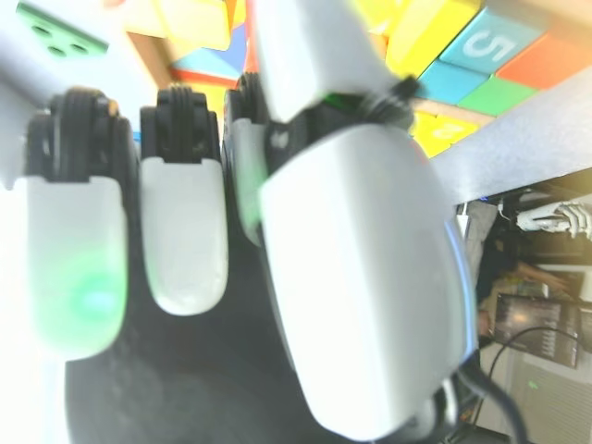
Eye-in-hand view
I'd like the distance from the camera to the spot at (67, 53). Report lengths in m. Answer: Approximately 0.208 m.
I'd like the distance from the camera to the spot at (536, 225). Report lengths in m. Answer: Approximately 1.047 m.
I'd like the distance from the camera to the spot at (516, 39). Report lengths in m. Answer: Approximately 0.117 m.
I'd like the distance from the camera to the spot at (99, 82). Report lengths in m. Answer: Approximately 0.266 m.
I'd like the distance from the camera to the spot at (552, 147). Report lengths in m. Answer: Approximately 0.271 m.
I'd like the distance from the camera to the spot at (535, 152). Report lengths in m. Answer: Approximately 0.287 m.
